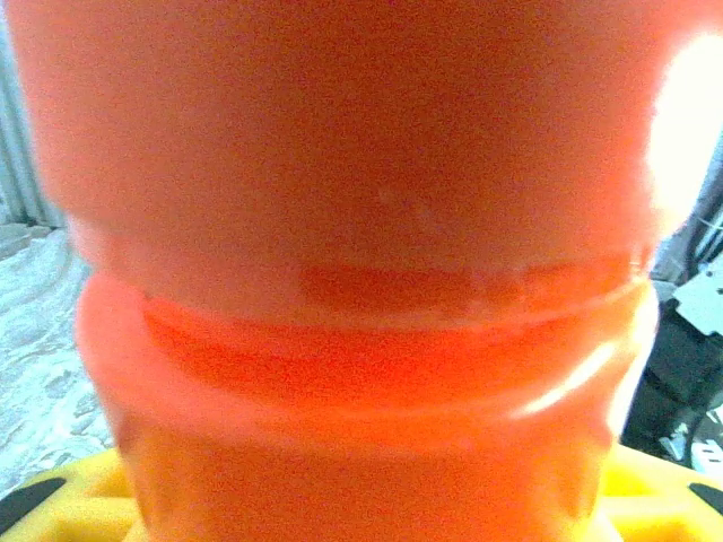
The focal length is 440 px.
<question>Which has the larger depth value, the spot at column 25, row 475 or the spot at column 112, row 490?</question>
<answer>the spot at column 25, row 475</answer>
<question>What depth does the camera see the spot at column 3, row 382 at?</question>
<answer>39.3 cm</answer>
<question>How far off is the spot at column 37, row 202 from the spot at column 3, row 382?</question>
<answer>33.1 cm</answer>
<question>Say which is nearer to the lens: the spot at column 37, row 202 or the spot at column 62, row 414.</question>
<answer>the spot at column 62, row 414</answer>
